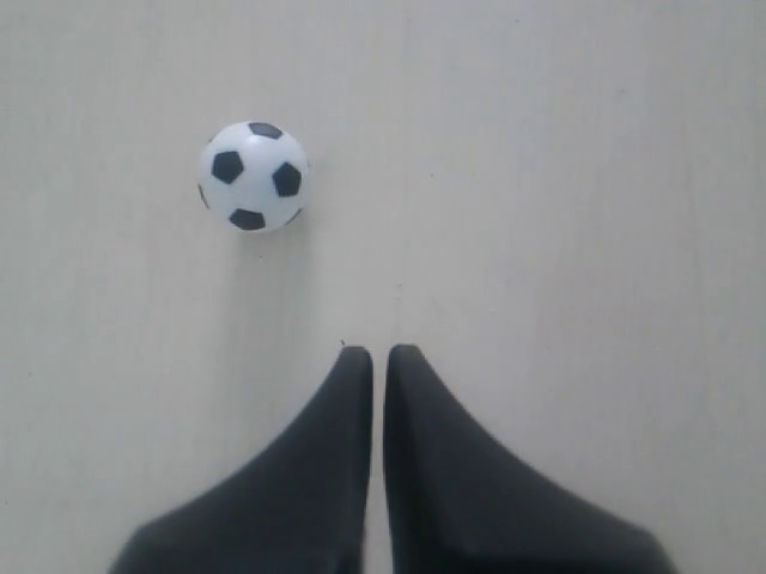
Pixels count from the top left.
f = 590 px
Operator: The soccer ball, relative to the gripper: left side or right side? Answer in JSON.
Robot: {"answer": "left"}
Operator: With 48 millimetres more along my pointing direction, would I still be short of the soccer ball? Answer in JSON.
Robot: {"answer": true}
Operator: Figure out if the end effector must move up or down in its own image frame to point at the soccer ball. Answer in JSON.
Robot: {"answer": "up"}
